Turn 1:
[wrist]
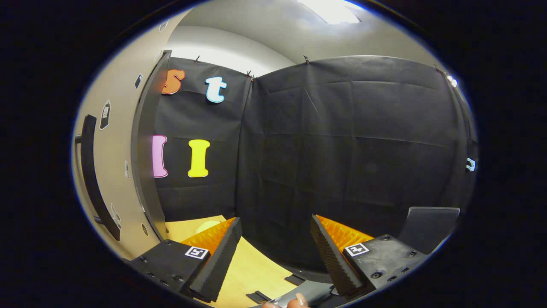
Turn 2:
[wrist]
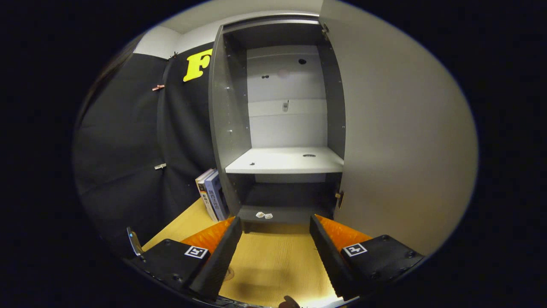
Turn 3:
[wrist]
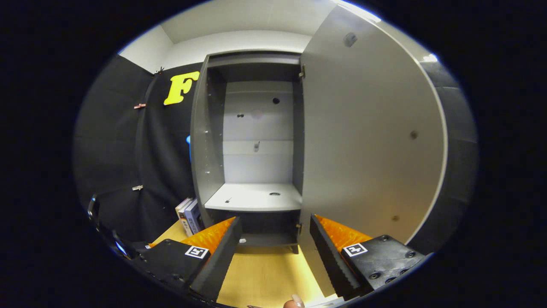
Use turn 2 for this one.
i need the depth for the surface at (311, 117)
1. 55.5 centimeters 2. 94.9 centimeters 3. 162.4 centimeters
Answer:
1
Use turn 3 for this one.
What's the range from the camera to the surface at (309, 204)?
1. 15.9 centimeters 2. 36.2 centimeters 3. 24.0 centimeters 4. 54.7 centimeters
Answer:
2
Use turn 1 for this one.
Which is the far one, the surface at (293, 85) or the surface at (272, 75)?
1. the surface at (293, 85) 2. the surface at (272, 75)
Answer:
2
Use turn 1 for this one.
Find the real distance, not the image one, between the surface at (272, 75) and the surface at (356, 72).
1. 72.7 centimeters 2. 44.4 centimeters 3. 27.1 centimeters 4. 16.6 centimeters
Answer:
1
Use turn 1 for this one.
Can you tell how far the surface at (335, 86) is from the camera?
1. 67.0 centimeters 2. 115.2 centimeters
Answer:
1
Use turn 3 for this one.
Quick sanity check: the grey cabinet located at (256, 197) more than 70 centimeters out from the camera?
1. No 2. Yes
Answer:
1
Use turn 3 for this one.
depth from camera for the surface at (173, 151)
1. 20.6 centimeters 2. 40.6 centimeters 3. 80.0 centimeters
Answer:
3
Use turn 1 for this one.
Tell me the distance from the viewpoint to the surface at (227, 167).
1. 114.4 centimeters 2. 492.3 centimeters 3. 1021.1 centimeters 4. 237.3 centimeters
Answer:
1
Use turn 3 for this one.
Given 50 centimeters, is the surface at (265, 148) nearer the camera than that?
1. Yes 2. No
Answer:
2
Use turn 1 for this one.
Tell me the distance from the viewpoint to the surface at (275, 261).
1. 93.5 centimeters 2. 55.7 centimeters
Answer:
1
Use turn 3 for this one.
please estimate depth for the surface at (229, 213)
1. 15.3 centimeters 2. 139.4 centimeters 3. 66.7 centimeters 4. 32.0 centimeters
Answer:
3
